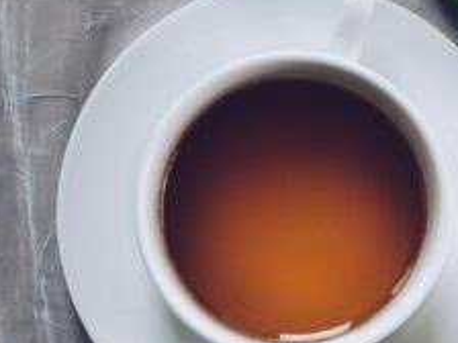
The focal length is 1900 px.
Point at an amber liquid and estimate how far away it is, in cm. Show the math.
Location: (293, 209)
Edge pixels: (250, 333), (336, 84)
Size in the image = sqrt((336 - 250)^2 + (333 - 84)^2) = 263 px
Real size ≈ 8.3 cm
Depth = focal length * real size / size in the image = 1900 * 8.3 / 263 = 60.0 cm
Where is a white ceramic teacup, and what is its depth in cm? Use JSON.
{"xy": [330, 74], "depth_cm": 56.4}
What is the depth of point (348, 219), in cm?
59.5
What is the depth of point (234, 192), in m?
0.594
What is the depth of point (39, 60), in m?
0.621
